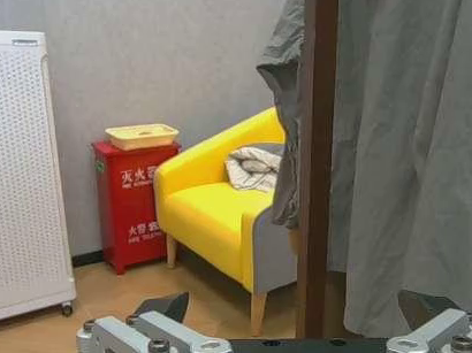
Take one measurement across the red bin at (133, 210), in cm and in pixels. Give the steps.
Actual span ≈ 52.1 cm
Endpoints: (132, 264), (136, 150)
Span in the image = √((136 − 132)² + (264 − 150)²) = 114 px
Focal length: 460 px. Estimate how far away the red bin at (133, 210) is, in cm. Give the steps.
Distance = focal length × actual span / span in the image = 460 × 52.1 / 114 = 210.2 cm
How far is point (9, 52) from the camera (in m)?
1.419
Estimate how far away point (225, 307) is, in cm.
184.0
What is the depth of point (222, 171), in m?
2.101
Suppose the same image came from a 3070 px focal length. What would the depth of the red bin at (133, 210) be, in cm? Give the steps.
Distance = focal length × actual span / span in the image = 3070 × 52.1 / 114 = 1403.0 cm
